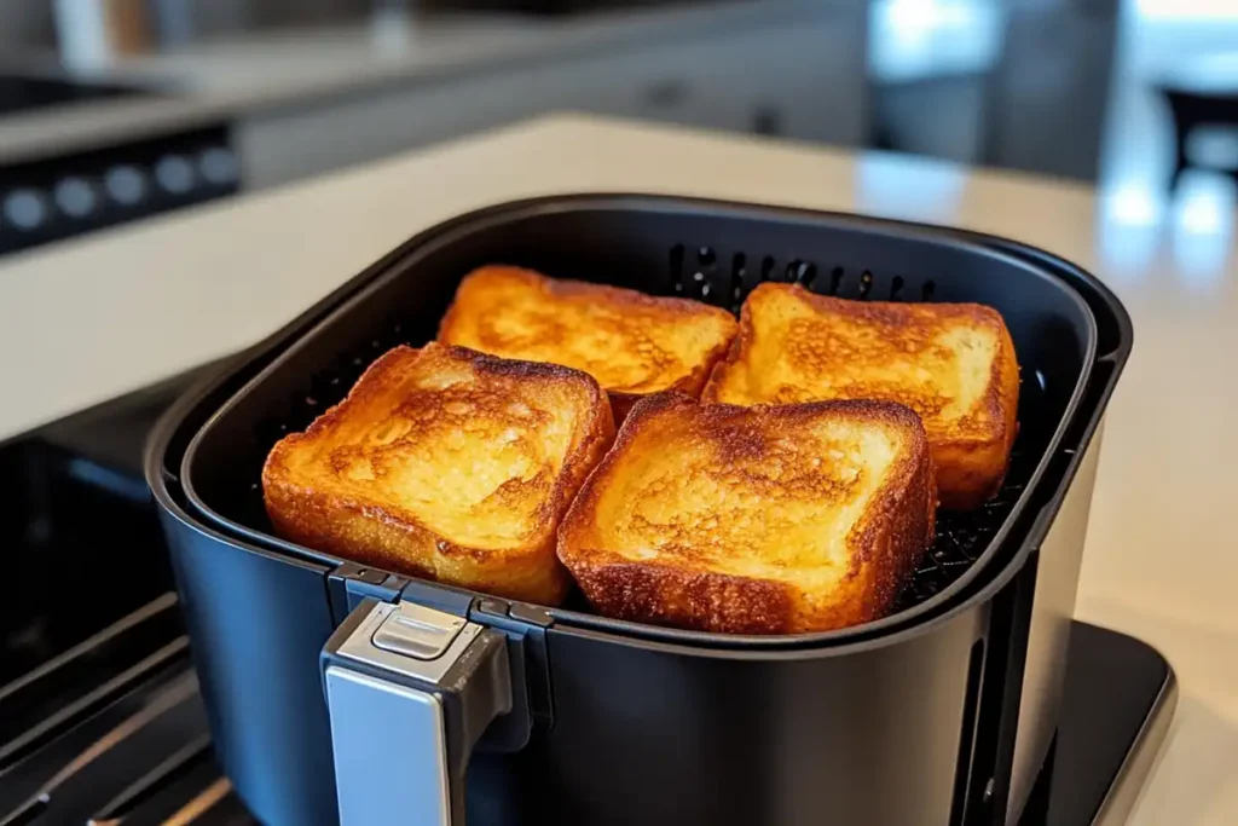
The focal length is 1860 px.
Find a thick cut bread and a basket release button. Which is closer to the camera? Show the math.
Thick cut bread: pixel (752, 515), depth: about 54.4 cm
Basket release button: pixel (417, 631), depth: about 45.0 cm
Compare the depths: 45.0 < 54.4
Closer: basket release button
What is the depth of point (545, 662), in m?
0.458
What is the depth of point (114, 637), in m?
0.660
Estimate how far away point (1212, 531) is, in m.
0.696
